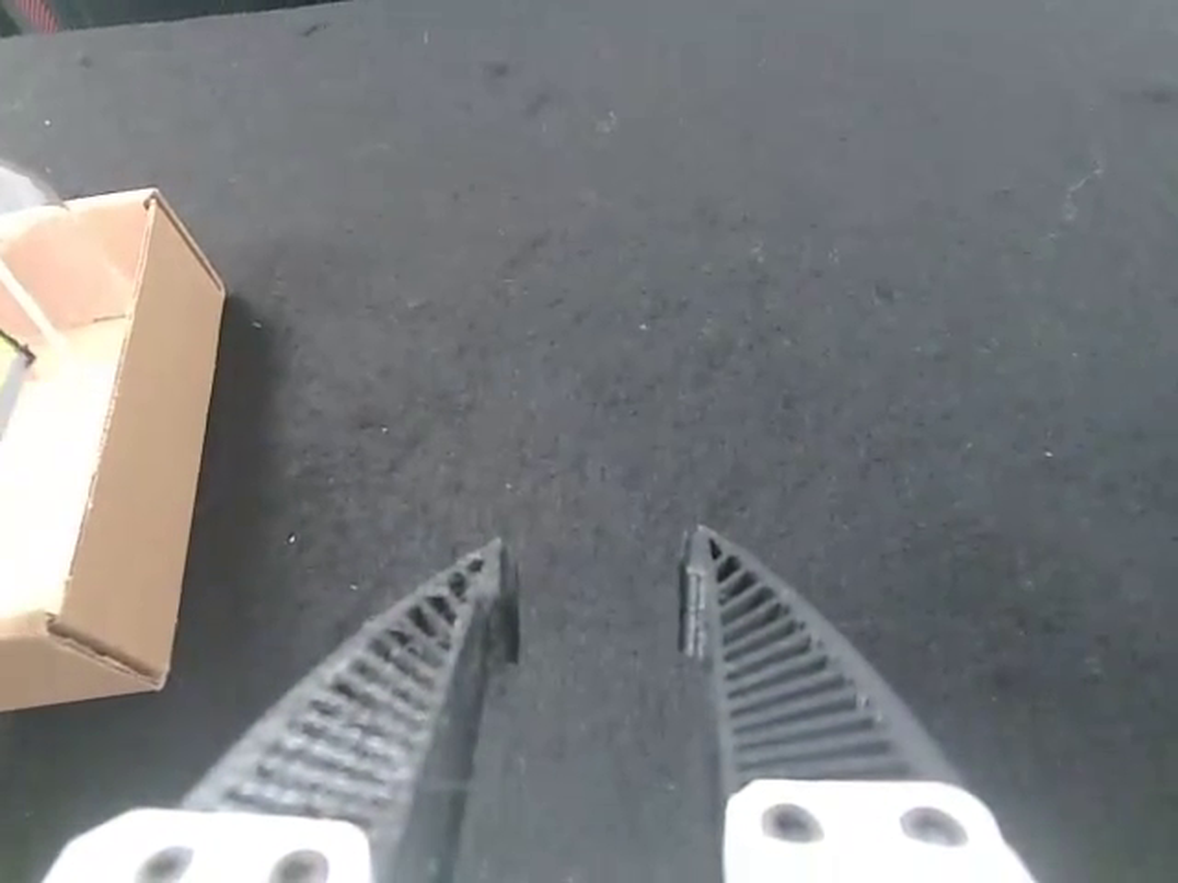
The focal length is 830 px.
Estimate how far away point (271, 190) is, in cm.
33.1
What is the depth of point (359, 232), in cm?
31.3
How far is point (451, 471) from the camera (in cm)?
25.7
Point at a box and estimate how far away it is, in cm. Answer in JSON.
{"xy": [129, 424], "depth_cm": 23.4}
